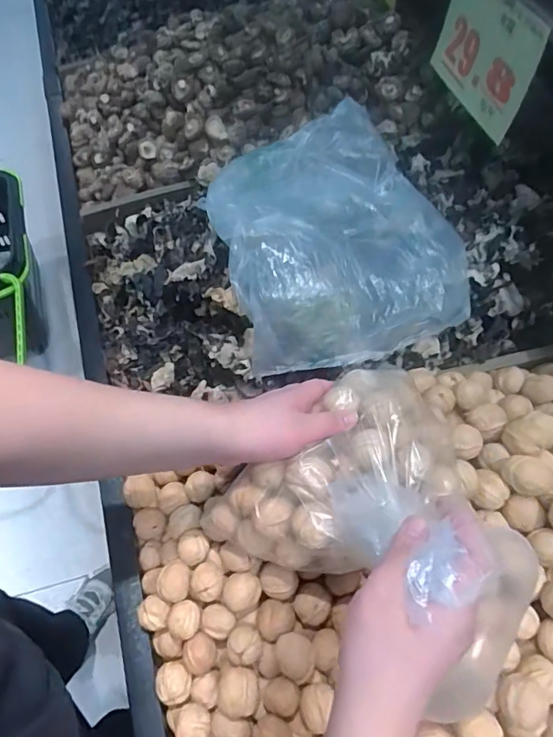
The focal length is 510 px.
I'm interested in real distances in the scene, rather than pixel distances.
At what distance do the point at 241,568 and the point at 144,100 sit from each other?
2.410 feet

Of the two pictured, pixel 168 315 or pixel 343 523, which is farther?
pixel 168 315

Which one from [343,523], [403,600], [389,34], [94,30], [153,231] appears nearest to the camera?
[403,600]

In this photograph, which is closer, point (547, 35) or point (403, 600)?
point (403, 600)

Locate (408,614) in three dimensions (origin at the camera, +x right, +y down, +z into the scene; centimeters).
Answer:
(7.9, 14.8, 31.5)

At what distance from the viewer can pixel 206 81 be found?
0.814m

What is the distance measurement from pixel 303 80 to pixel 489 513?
70.0 cm

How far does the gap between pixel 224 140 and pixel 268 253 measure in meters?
0.362

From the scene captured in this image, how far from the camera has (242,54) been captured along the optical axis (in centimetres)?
80.6

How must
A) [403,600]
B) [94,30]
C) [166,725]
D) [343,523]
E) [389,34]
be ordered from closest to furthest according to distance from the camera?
[403,600]
[343,523]
[166,725]
[389,34]
[94,30]

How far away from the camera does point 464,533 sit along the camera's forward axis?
13.21 inches

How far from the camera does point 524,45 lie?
64.8cm

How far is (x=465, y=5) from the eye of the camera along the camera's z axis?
741mm

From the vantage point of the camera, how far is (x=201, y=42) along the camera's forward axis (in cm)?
82.4

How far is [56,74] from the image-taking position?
100.4 cm

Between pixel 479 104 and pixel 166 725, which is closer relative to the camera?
pixel 166 725

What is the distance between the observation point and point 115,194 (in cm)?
81.8

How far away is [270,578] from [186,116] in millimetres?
693

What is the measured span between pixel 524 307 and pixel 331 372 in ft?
1.010

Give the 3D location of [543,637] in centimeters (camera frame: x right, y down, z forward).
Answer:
(23.1, 23.4, 46.0)

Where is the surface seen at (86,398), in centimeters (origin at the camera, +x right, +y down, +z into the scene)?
(-14.5, 2.3, 38.2)

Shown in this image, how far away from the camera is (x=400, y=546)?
347 mm

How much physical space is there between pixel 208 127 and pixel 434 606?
2.438 ft
